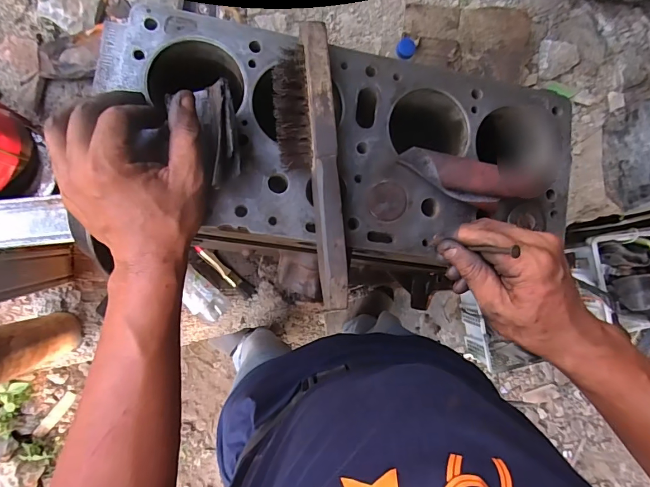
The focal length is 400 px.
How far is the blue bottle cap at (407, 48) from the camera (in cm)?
68.2
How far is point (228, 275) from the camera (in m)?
0.827
